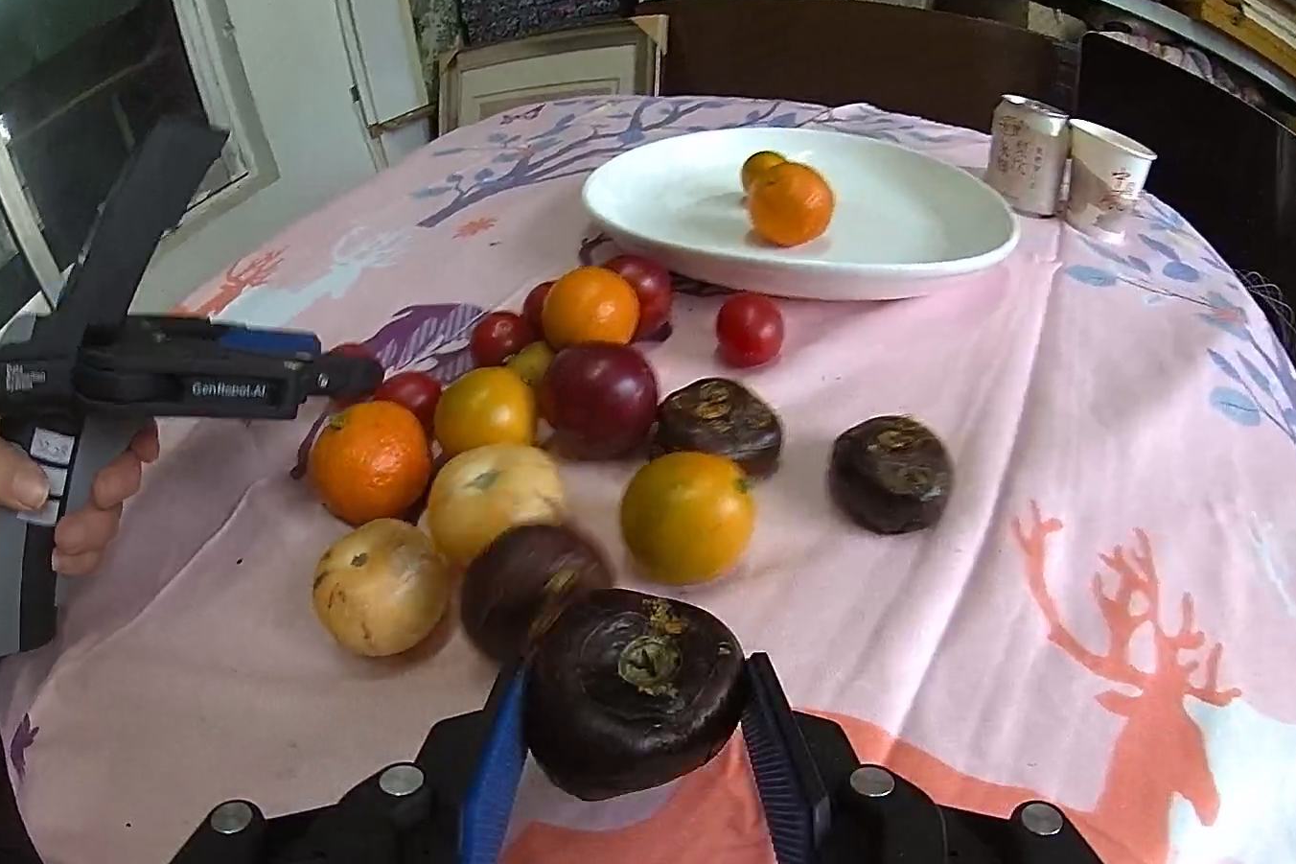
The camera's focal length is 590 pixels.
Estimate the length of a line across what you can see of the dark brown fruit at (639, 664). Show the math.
Physical size ≈ 4.1 cm
Edges: (623, 795), (648, 594)
Size in pixels = sqrt((648 - 623)^2 + (795 - 594)^2) = 203 px
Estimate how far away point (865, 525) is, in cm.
17.7
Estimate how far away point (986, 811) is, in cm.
11.6
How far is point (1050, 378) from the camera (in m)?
0.21
